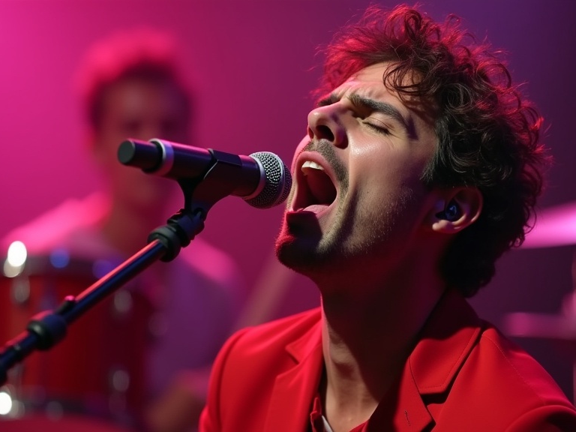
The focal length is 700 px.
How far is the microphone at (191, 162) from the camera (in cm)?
146.2
